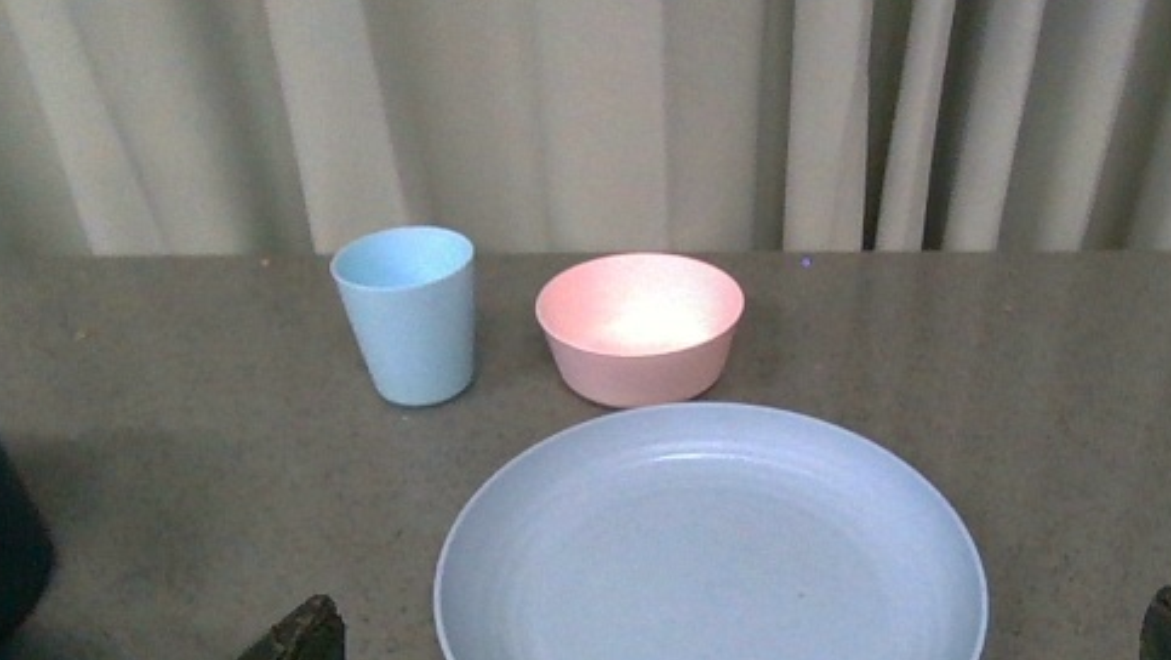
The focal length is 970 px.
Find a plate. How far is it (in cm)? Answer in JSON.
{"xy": [716, 607], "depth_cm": 41.4}
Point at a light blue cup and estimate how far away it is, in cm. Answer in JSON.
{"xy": [435, 299], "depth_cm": 51.6}
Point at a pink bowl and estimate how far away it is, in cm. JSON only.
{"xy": [641, 323], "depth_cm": 61.6}
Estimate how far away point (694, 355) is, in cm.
53.0
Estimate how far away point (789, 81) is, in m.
0.673
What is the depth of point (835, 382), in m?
0.576
